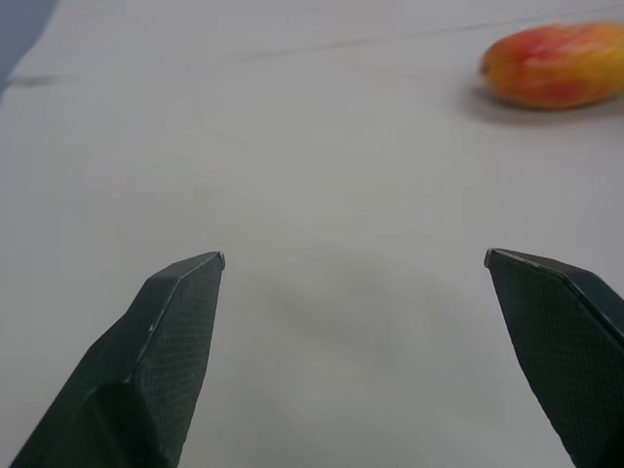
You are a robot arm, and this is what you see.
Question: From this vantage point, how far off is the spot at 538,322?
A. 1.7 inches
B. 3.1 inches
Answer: B.

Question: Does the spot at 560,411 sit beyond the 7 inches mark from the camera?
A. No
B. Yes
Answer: A.

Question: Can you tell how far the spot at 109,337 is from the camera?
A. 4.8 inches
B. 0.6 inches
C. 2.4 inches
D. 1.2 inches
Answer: C.

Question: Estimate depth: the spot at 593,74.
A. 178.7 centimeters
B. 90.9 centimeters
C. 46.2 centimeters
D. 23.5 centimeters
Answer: D.

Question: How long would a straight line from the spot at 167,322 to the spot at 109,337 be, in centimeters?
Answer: 0.9 centimeters

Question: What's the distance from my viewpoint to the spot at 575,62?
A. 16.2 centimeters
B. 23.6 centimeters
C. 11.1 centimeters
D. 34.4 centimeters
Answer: B.

